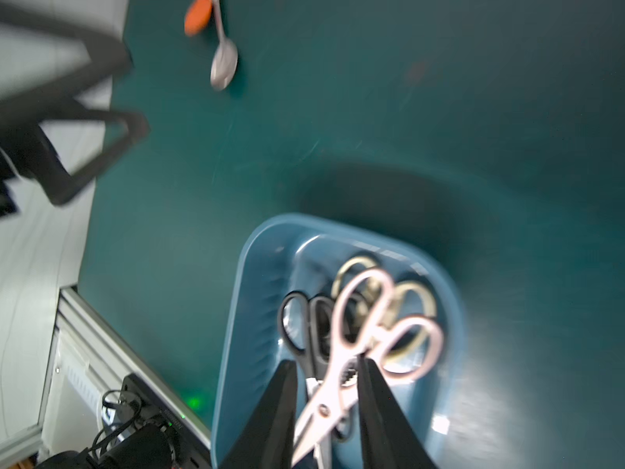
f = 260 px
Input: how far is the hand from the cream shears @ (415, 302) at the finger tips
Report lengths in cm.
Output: ~14.4 cm.
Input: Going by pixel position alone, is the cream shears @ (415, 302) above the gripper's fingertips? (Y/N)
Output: Y.
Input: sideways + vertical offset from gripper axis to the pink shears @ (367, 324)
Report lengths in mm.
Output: Right by 41 mm, then down by 62 mm.
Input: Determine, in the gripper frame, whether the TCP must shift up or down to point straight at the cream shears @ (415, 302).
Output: Down.
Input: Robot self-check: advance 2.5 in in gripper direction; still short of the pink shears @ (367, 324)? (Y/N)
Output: Y.
